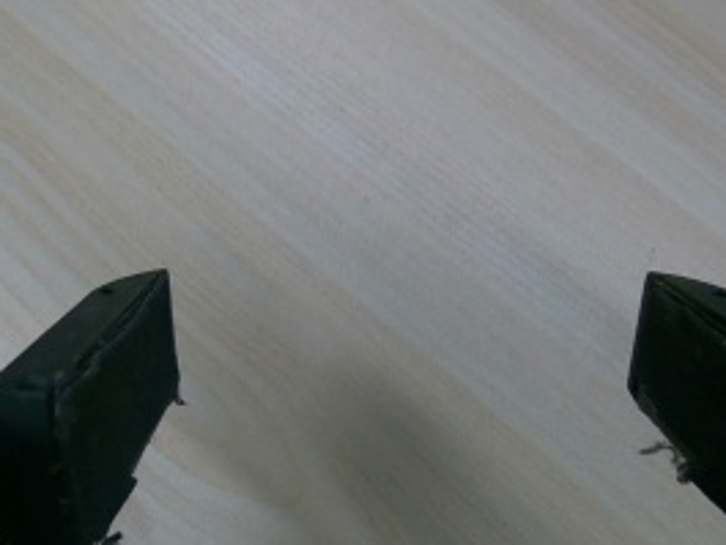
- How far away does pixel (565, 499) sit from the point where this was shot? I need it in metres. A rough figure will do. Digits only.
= 0.15
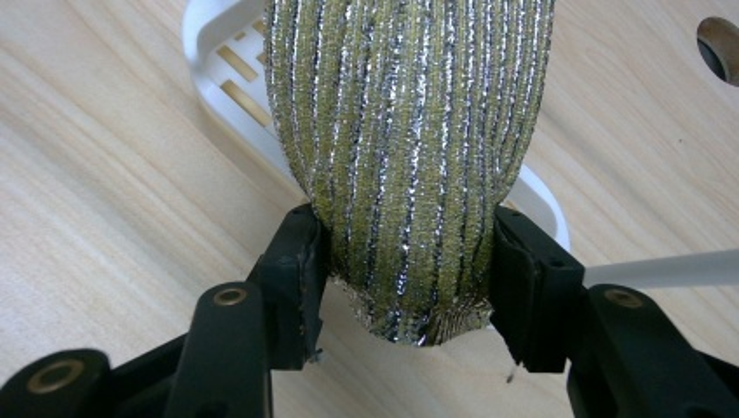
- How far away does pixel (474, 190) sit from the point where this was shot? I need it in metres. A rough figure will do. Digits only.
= 0.08
